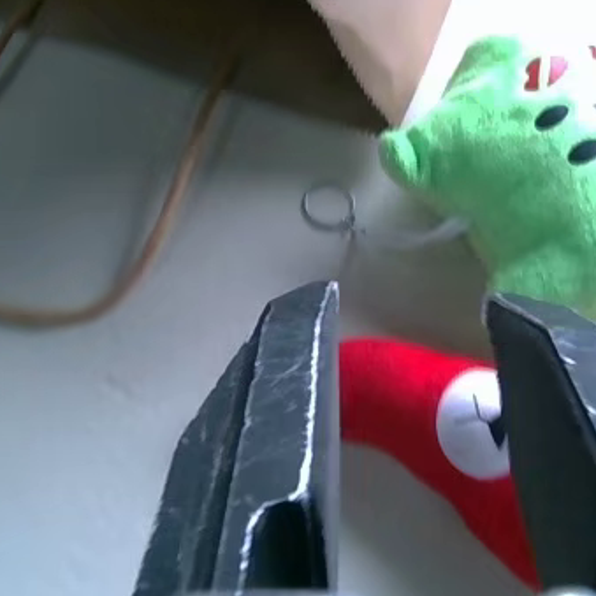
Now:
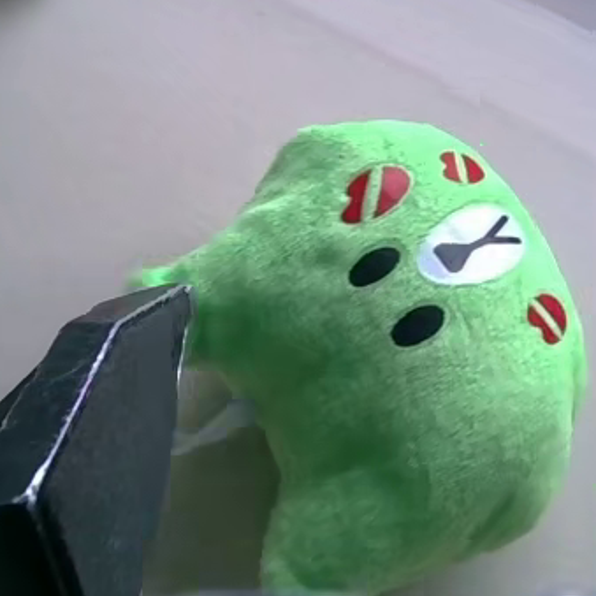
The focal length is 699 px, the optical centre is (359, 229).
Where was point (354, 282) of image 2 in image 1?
[538, 128]
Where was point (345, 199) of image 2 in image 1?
[525, 76]
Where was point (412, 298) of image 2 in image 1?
[579, 135]
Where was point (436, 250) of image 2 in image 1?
[593, 106]
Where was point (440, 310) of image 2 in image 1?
out of view
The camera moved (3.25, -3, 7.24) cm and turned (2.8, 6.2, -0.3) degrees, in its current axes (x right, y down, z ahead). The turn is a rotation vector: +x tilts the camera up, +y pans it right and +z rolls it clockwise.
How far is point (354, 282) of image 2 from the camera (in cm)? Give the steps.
Match in image 1: (538, 128)
Lens distortion: small
Without the rotation = (538, 128) rotated by (-2.8, -6.2, 0.3) degrees = (459, 165)
Parallax in y = 165 - 282 = -117 px
Pixels from centre = 165 - 229 = -64 px
Depth = (focal length * move down - pixels from centre * move ahead) / parallax = (699 * (-3) - (-64) * 7.24) / (-117) = (-2097 - (-463.36)) / (-117) = -1633.64 / (-117) = 14.0 cm
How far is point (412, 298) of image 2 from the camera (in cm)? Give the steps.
Match in image 1: (579, 135)
Lens distortion: small
Without the rotation = (579, 135) rotated by (-2.8, -6.2, 0.3) degrees = (498, 173)
Parallax in y = 173 - 298 = -125 px
Pixels from centre = 173 - 229 = -56 px
Depth = (focal length * move down - pixels from centre * move ahead) / parallax = (699 * (-3) - (-56) * 7.24) / (-125) = (-2097 - (-405.44)) / (-125) = -1691.56 / (-125) = 13.5 cm
